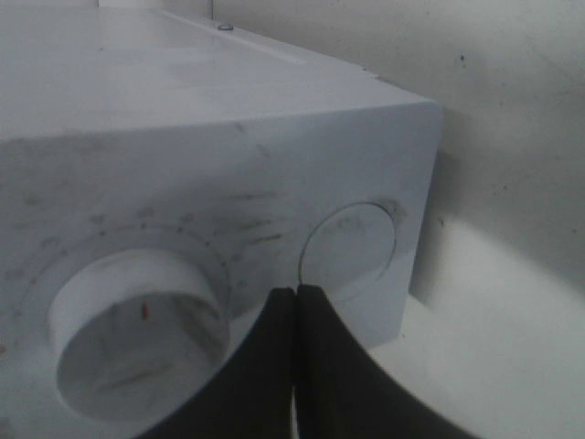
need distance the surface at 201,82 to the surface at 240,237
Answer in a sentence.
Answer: They're about 1.9 inches apart.
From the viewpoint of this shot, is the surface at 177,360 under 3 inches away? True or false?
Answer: false
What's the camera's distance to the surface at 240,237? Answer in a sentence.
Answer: The depth is 4.7 inches.
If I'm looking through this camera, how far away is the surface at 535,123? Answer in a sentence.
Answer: I'd estimate 5.1 inches.
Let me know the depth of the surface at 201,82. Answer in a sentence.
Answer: The camera is 5.3 inches from the surface at 201,82.
